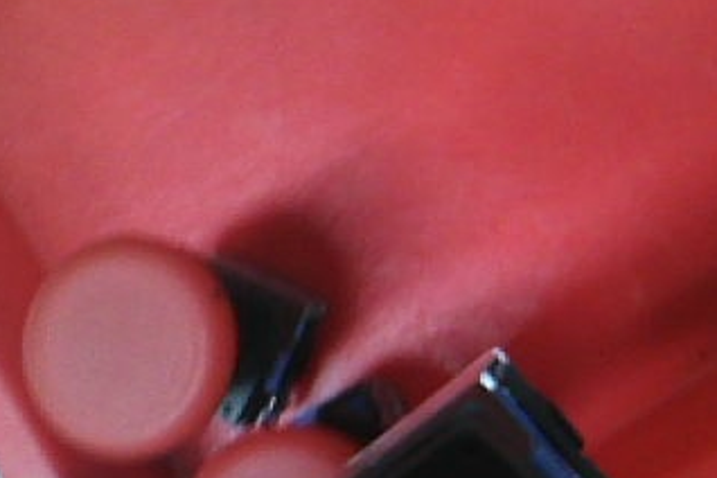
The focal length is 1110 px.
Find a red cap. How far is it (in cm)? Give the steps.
Position in the image: (129, 334)
Endpoints: (93, 454), (163, 244)
Span in the image = √((163 − 93)² + (454 − 244)²) = 221 px
True span ≈ 3.9 cm
Distance = focal length × true span / span in the image = 1110 × 3.9 / 221 = 19.6 cm
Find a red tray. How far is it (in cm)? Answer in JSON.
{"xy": [691, 93], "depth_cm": 25.0}
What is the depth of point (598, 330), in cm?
25.3
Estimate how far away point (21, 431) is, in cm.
24.6
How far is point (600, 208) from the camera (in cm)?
25.3
